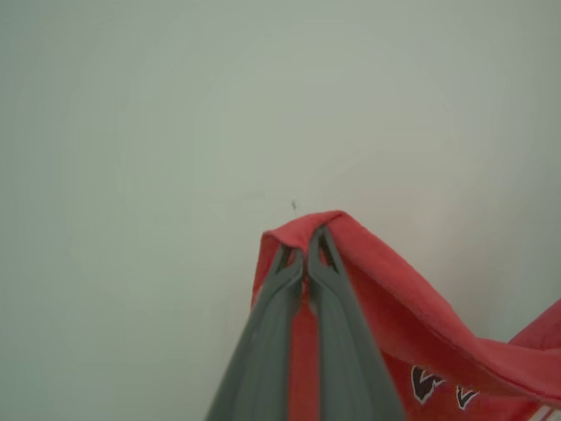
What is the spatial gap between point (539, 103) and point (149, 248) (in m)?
0.533

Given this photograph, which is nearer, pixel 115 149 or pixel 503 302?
pixel 115 149

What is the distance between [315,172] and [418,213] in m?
0.132

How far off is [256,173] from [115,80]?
4.56 inches

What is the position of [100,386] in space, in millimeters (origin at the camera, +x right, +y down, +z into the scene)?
(-142, 139, 231)

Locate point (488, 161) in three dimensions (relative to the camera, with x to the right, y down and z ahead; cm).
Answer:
(24.9, -5.9, 32.1)

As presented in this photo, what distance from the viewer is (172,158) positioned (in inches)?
8.45

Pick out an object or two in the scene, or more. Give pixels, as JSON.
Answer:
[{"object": "garment", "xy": [413, 304]}]

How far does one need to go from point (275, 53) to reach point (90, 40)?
0.431 feet

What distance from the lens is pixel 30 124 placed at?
18.4 cm

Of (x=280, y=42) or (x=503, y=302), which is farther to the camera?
(x=503, y=302)

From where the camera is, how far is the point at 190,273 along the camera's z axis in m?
0.236

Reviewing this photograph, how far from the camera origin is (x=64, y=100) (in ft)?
0.615

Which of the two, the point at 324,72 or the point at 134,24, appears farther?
the point at 324,72

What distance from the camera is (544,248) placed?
0.400 m

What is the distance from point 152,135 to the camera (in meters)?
0.207

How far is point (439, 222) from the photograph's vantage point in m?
0.314

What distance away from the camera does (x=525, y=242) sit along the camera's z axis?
14.91 inches
